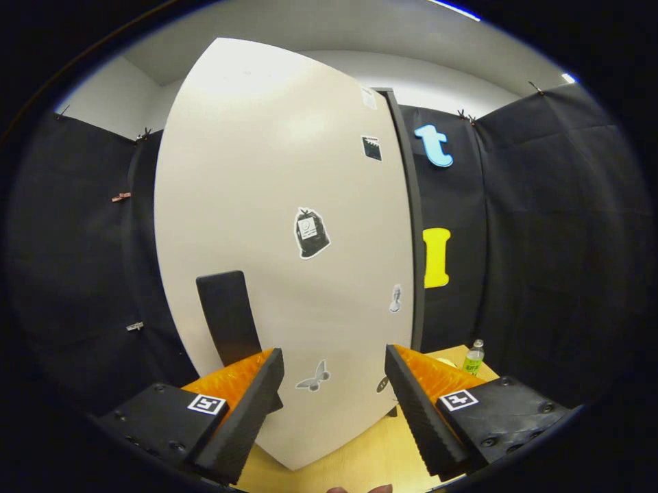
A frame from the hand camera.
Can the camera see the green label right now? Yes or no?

Yes

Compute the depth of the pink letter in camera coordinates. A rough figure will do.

No pink letter in this image

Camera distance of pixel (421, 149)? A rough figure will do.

94cm

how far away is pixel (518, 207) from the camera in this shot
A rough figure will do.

77cm

